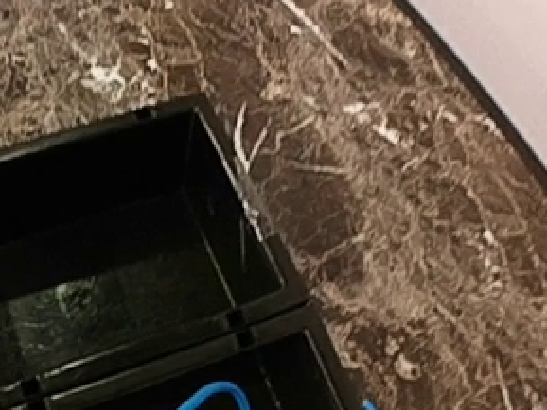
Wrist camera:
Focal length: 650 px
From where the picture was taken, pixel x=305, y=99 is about 44cm away.
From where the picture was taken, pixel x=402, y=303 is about 38cm away.
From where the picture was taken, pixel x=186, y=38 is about 44cm away.
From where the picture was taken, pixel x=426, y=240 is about 40cm away.
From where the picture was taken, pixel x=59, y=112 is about 39cm away.
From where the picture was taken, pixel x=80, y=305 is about 33cm away.
